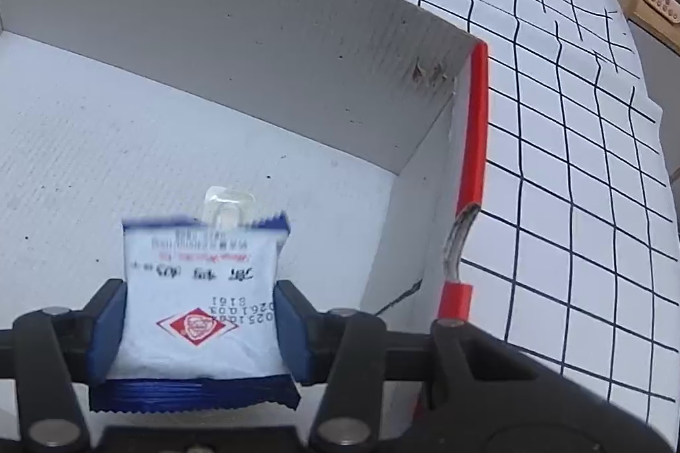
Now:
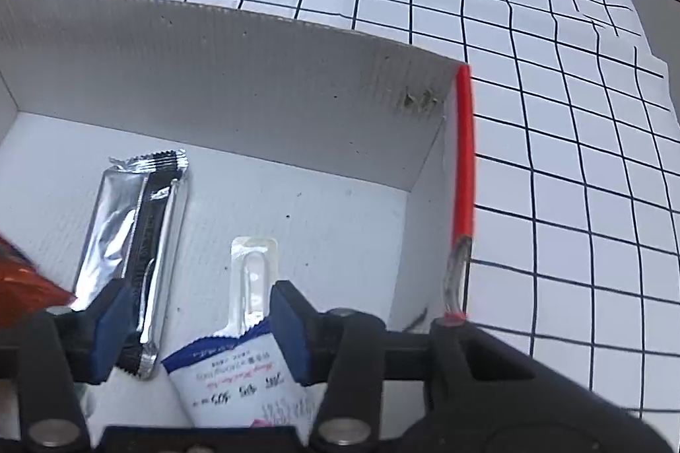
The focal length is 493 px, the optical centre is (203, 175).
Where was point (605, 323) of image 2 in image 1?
[576, 344]
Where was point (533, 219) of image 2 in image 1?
[517, 227]
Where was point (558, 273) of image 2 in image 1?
[536, 284]
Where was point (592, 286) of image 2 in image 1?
[568, 305]
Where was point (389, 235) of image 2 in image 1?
[372, 214]
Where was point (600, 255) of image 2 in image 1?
[579, 276]
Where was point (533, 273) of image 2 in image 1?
[512, 280]
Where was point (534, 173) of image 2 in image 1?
[523, 181]
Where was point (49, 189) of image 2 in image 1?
[20, 110]
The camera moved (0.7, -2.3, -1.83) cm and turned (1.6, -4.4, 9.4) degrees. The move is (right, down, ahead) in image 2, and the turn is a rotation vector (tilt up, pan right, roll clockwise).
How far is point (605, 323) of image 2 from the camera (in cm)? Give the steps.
In image 1: (576, 344)
Lens distortion: too large to triangulate
Depth ≈ 21.8 cm
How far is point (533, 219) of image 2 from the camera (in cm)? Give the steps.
In image 1: (517, 227)
Lens distortion: too large to triangulate
Depth ≈ 26.3 cm
